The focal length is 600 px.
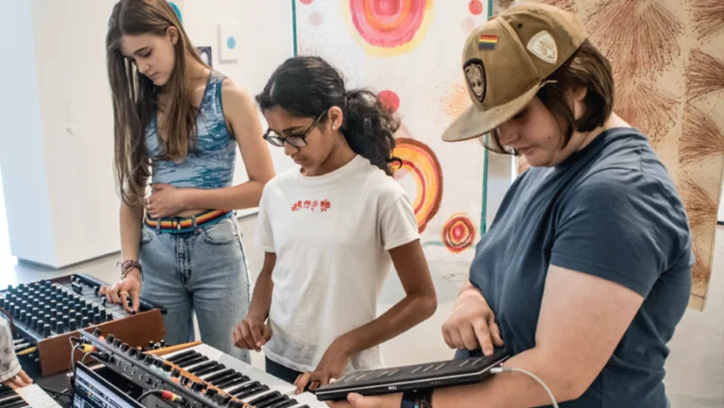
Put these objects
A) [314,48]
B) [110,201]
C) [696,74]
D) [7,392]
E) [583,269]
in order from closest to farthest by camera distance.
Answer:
[583,269] < [7,392] < [696,74] < [314,48] < [110,201]

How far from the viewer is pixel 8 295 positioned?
5.70ft

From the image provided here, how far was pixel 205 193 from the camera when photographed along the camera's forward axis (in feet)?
5.64

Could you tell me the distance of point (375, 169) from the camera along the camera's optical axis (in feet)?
5.08

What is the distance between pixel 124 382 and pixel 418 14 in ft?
6.76

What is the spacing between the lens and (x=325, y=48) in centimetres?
284

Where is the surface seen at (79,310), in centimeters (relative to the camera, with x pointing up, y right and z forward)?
(-29, -76, 163)

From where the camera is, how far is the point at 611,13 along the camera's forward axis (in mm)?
2365

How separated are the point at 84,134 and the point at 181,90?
327cm

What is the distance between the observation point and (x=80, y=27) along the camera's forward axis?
177 inches

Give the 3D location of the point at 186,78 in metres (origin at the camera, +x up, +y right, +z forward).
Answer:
(0.36, -0.51, 1.75)

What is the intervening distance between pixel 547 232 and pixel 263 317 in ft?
3.27

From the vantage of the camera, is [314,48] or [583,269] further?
[314,48]

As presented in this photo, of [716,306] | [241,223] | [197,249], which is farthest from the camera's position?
[241,223]

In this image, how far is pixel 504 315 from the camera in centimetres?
96

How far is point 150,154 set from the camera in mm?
1807

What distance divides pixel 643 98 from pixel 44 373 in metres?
2.26

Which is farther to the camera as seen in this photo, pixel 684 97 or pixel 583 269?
pixel 684 97

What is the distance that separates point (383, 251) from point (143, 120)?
84 cm

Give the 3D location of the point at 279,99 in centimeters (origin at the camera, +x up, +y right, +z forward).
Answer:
(26, -20, 149)

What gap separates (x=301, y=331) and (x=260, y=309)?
208 millimetres

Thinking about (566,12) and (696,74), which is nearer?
(566,12)

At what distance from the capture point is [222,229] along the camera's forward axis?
5.77 feet
